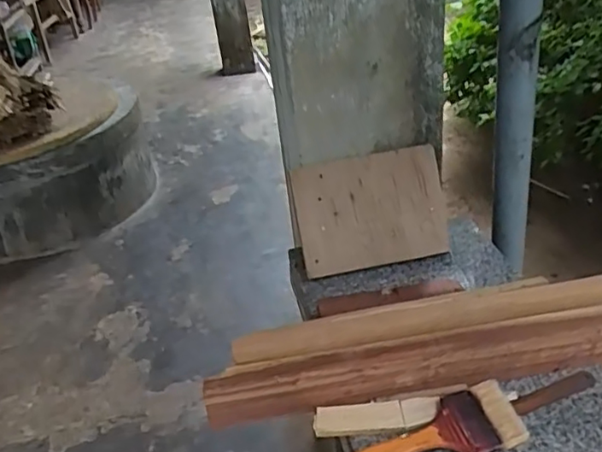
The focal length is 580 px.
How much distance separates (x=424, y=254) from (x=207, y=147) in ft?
6.920

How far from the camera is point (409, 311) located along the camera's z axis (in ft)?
2.228

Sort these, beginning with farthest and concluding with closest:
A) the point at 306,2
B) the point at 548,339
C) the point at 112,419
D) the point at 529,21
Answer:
the point at 112,419 → the point at 529,21 → the point at 306,2 → the point at 548,339

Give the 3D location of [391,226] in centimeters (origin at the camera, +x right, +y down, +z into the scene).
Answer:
(13.3, 0.0, 85.0)

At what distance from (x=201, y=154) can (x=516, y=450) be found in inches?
92.66

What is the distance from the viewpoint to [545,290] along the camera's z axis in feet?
2.218

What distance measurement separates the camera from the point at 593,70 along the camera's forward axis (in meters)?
2.240

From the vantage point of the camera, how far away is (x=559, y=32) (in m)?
2.365

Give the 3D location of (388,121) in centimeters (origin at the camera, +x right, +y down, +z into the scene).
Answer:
(12.9, -15.3, 84.8)

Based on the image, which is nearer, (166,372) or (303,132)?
(303,132)

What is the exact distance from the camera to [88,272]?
1943mm

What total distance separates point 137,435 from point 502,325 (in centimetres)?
104.6

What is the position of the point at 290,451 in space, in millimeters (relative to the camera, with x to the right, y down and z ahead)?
(-22, 501, 1298)

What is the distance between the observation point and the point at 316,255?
0.833m

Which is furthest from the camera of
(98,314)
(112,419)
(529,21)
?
(98,314)

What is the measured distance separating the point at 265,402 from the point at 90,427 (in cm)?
98.0

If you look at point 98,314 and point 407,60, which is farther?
point 98,314

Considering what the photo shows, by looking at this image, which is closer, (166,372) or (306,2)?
(306,2)

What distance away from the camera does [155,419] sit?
1.421m

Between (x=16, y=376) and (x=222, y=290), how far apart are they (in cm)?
61.5

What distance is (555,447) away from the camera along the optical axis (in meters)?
0.574

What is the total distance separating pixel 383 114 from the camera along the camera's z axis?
0.843 meters

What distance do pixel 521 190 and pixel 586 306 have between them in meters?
0.362
